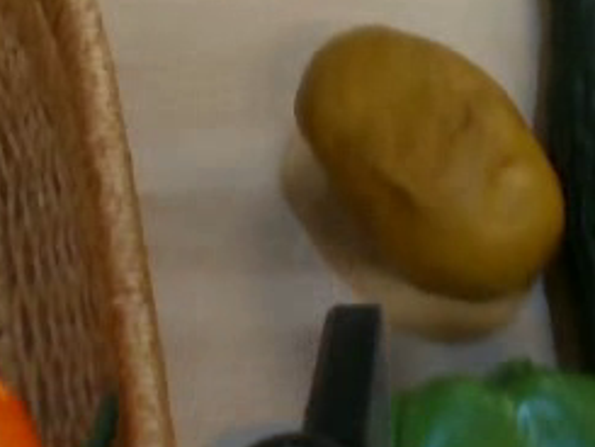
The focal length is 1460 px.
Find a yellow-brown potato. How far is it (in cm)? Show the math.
Position in the image: (426, 149)
Edge pixels: (342, 35), (525, 286)
Size in pixels = sqrt((525 - 342)^2 + (286 - 35)^2) = 311 px
Actual size: about 8.7 cm
Distance = focal length * actual size / size in pixels = 1460 * 8.7 / 311 = 40.8 cm
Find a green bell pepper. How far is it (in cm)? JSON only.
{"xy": [523, 440], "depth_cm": 35.1}
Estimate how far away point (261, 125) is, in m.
0.464
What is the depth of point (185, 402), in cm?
41.8
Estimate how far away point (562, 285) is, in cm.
43.2
